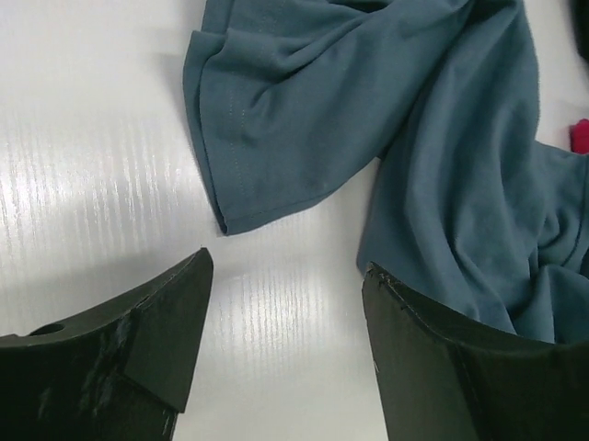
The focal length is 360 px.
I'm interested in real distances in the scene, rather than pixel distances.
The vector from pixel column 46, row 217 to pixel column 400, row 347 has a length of 152 millimetres.
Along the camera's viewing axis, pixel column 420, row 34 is 186 millimetres out.
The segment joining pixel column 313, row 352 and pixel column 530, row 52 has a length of 205 millimetres.
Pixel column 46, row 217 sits 154 millimetres from the camera.
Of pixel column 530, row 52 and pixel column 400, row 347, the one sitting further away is pixel column 530, row 52.
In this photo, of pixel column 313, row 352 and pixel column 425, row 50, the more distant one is pixel column 313, row 352.
